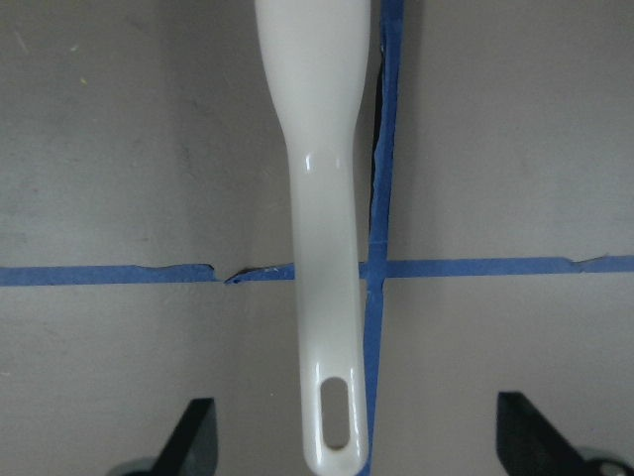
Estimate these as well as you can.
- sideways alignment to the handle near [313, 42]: 1.4 cm to the left
